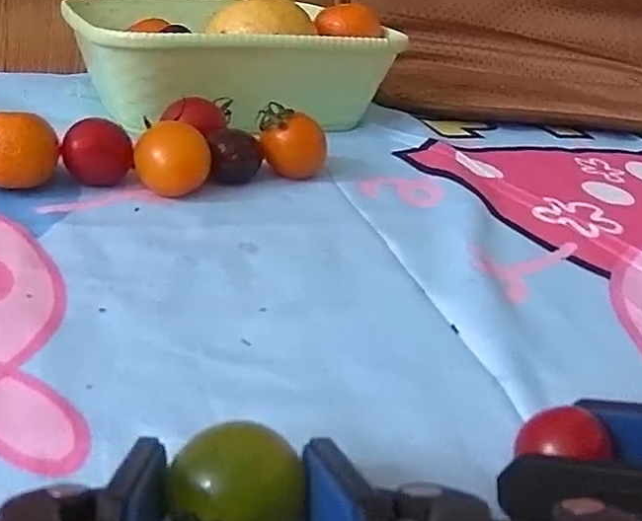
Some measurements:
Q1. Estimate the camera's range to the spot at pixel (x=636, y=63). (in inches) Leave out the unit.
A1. 25.1

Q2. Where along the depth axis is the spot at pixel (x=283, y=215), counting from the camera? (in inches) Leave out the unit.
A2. 11.4

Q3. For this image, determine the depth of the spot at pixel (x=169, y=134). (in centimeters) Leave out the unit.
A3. 28.7

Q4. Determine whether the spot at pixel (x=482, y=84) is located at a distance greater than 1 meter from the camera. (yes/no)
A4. no

